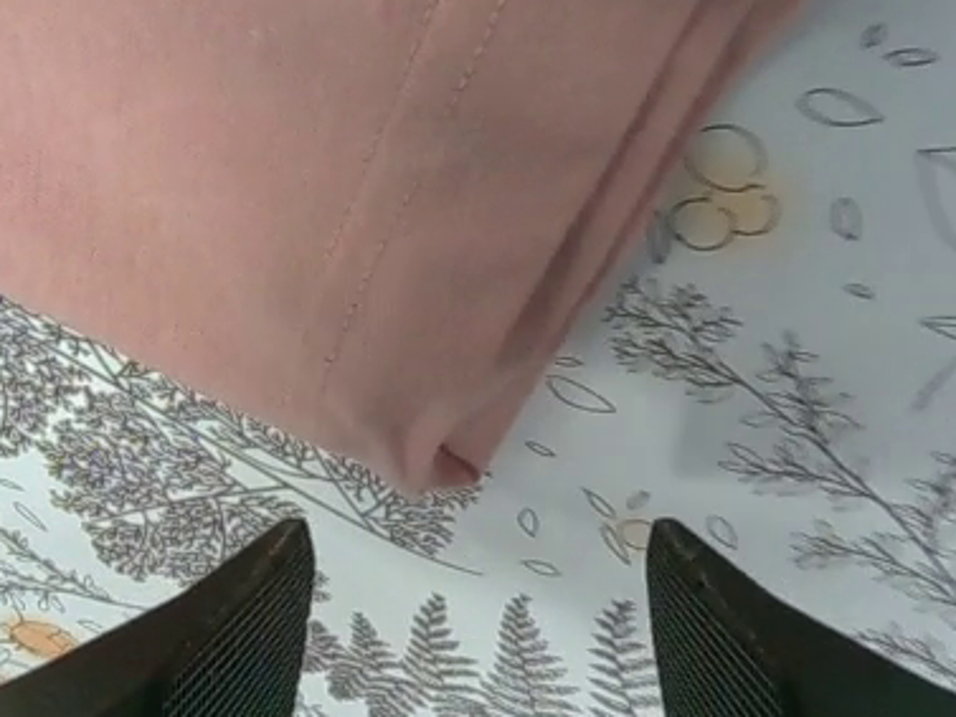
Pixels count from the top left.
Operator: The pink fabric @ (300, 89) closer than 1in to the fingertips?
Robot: No
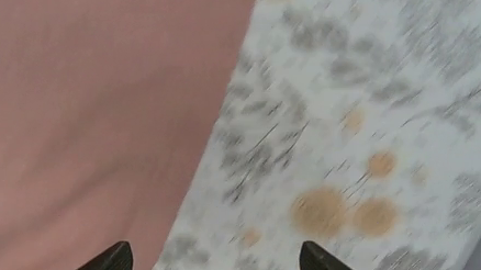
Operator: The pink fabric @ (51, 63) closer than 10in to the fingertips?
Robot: Yes
